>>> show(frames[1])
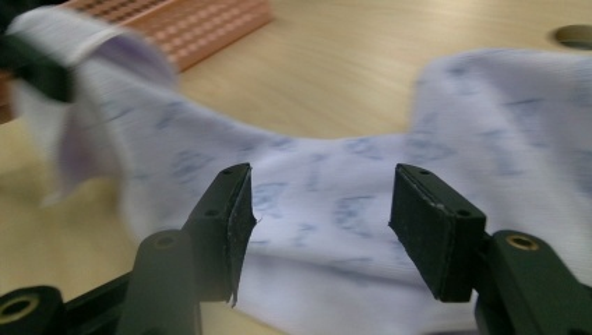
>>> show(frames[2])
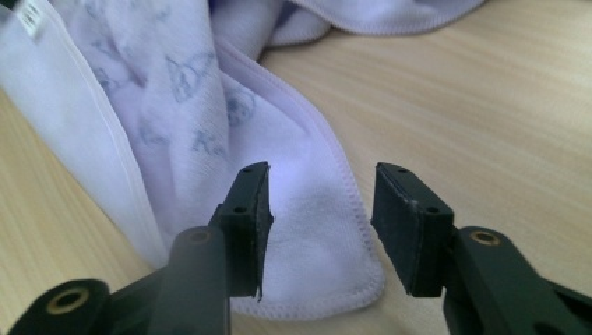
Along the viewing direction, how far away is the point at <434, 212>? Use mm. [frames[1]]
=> 74
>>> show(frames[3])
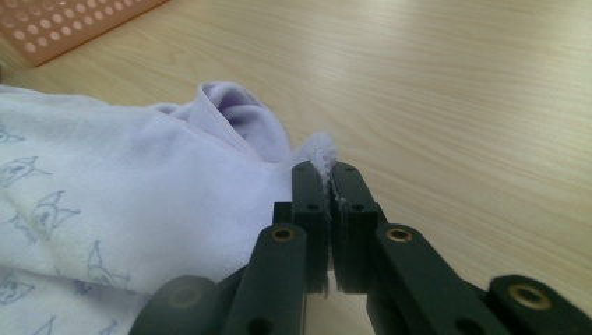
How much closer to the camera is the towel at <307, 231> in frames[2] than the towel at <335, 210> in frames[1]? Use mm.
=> 90
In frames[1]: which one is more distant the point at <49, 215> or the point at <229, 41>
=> point at <229, 41>
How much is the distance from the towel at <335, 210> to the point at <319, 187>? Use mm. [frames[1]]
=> 22
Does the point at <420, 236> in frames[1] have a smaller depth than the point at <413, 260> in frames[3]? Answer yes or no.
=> no
